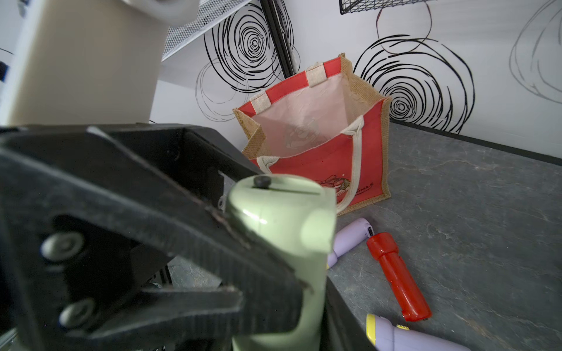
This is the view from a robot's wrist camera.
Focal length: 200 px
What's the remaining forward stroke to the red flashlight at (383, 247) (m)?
0.187 m
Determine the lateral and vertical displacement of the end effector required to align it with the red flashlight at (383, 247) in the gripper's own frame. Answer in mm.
183 mm to the right / 166 mm down
